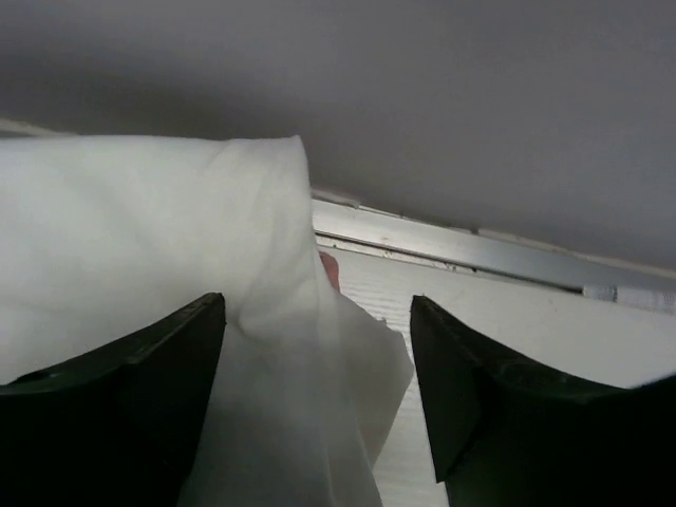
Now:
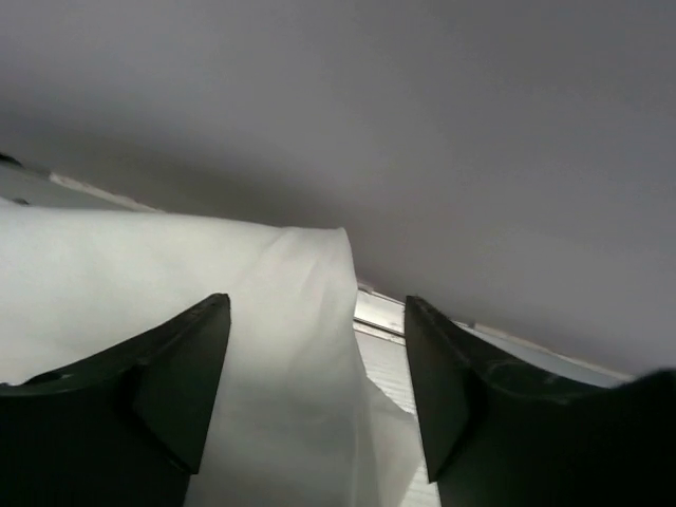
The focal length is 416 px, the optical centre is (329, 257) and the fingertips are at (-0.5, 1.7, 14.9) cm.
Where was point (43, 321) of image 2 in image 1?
out of view
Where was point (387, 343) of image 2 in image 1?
[380, 261]
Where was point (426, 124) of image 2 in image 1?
out of view
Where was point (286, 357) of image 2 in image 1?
[240, 287]
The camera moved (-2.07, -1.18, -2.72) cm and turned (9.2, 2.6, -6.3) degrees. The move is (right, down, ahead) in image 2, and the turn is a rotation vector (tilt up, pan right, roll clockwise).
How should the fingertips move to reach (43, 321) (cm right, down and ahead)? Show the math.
Same point in image 1: out of view, so can't triangulate
Depth: about 16.8 cm
Right of the camera: about -11.7 cm
Down from the camera: about 2.6 cm
From the fingertips = (right, down, depth) - fingertips = (-11.7, 2.6, 16.8) - (-0.5, 1.7, 14.9) = (-11.2, 0.9, 1.9) cm
Would closing now pinch that exact spot? no
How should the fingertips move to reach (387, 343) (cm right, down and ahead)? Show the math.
Same point in image 1: (380, 261)
Lens distortion: small
With the camera's turn undone = (380, 261) rotated by (-9.2, -2.6, 6.3) degrees = (357, 333)
Disparity in x = 357 - 387 = -30 px
Pixels from centre = 357 - 329 = 28 px
Depth = (focal length * move right - pixels from centre * move ahead) / disparity = (416 * (-2.07) - 28 * (-2.72)) / (-30) = (-861.12 - (-76.16)) / (-30) = -784.96 / (-30) = 26.2 cm
Right of the camera = (x - centre x) * depth / focal length = (387 - 329) * 26.2 / 416 = 3.7 cm
Down from the camera = (y - centre y) * depth / focal length = (343 - 257) * 26.2 / 416 = 5.4 cm
From the fingertips = (right, down, depth) - fingertips = (3.7, 5.4, 26.2) - (-0.5, 1.7, 14.9) = (4.2, 3.7, 11.3) cm
Would closing now pinch that exact spot? no
